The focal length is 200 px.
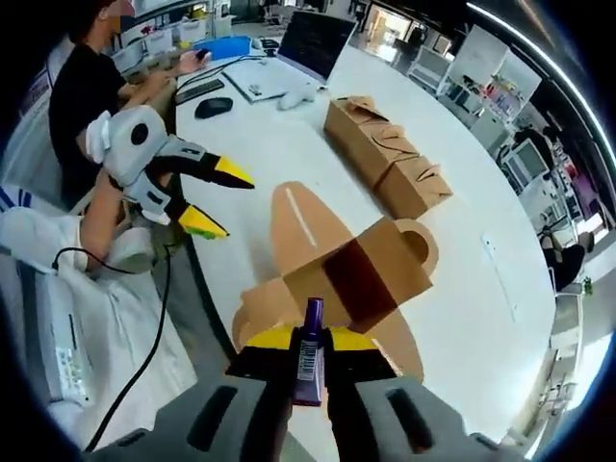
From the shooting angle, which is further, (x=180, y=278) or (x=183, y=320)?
(x=180, y=278)

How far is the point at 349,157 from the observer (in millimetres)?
398

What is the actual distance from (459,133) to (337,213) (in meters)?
0.798

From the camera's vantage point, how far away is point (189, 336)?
0.988ft

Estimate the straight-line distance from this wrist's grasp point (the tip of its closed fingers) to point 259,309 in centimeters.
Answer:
7.8

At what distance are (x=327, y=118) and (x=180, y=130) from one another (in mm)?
356

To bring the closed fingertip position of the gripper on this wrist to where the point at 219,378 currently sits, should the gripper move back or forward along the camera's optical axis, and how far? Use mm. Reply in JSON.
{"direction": "back", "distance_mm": 75}

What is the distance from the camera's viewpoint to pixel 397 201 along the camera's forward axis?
0.336 m

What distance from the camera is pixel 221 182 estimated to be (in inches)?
8.50

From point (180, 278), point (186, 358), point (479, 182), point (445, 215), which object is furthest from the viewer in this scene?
point (479, 182)

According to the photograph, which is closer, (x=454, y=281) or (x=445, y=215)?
(x=454, y=281)

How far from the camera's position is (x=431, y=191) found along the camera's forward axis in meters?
0.292

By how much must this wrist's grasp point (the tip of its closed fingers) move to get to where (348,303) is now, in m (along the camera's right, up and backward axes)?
(0.043, -0.047, -0.147)

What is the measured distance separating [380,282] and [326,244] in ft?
0.252

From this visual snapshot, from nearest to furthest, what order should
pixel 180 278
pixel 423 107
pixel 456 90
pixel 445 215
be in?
1. pixel 180 278
2. pixel 445 215
3. pixel 423 107
4. pixel 456 90

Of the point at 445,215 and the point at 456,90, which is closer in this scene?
the point at 445,215

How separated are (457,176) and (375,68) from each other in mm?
785

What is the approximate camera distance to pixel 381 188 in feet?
1.187

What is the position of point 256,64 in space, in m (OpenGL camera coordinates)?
(-0.210, 0.650, -0.562)

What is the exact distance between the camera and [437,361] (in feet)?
0.835

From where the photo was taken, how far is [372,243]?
223 mm

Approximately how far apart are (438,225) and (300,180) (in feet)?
0.998

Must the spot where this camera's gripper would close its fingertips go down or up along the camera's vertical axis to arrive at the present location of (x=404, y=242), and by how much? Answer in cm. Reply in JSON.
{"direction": "up", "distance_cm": 4.4}

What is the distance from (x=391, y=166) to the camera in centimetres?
31.5

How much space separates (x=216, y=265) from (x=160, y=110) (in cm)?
55.5

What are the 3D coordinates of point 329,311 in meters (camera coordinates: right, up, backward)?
(0.026, -0.111, -0.269)

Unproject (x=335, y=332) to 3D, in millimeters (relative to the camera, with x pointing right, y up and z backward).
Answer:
(14, -56, -102)
